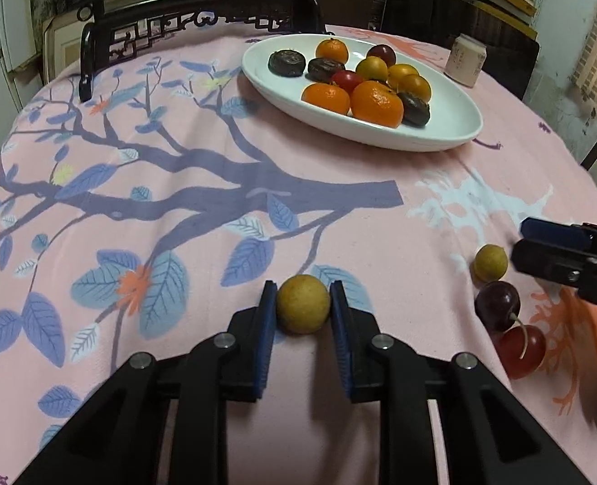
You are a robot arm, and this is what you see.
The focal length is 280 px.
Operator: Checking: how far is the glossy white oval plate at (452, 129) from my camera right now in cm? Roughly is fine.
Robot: 24
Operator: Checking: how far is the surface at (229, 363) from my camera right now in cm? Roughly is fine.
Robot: 8
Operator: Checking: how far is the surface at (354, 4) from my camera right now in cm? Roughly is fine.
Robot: 82
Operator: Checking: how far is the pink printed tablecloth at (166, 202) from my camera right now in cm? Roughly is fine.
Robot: 16
